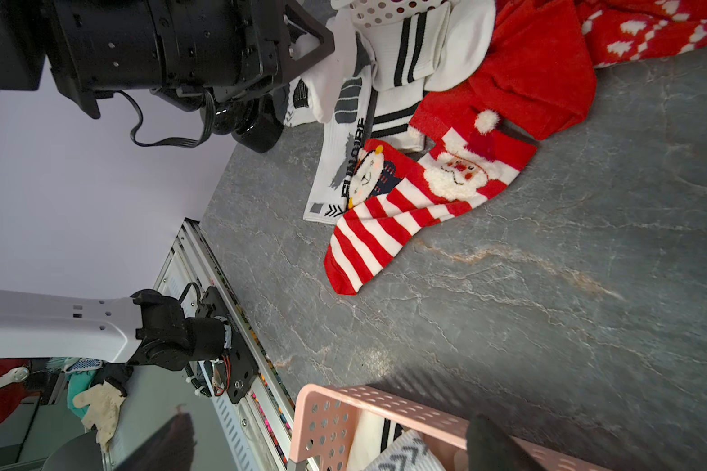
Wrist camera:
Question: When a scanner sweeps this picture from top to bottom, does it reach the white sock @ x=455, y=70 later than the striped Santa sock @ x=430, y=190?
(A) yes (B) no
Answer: B

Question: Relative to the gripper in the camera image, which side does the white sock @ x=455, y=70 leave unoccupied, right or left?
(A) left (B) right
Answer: A

